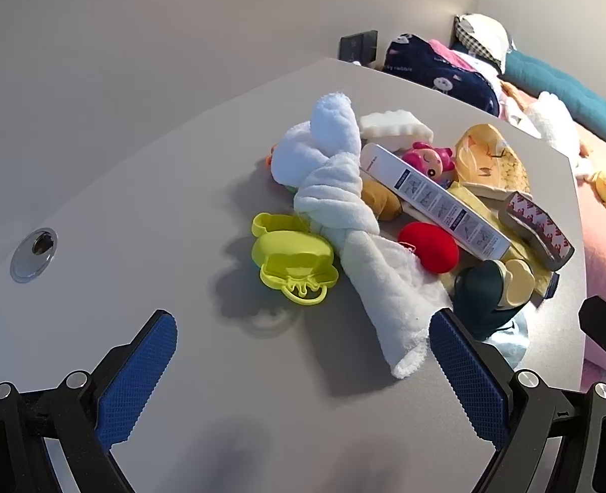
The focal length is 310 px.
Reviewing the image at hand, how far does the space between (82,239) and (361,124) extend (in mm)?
300

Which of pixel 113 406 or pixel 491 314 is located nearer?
pixel 113 406

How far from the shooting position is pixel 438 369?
0.582 feet

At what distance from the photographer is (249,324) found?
196 millimetres

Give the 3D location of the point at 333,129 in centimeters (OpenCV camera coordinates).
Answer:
(2.3, -8.8, 22.2)

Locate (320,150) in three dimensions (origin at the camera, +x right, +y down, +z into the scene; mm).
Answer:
(13, -73, 228)

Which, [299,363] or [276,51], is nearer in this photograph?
[299,363]

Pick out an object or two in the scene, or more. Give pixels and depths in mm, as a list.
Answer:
- white towel [354, 225]: 203 mm
- lime toy [288, 256]: 193 mm

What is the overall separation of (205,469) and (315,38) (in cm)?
61.0

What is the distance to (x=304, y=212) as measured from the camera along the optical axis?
0.21 meters

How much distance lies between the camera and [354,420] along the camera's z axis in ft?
0.52

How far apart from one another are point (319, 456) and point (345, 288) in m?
0.12

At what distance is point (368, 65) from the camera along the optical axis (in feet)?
2.18

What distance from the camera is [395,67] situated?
633 mm

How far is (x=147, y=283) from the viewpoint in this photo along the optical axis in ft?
0.69

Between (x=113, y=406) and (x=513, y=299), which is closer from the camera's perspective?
(x=113, y=406)

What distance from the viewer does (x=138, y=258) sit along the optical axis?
0.22 m

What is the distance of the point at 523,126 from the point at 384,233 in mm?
1048
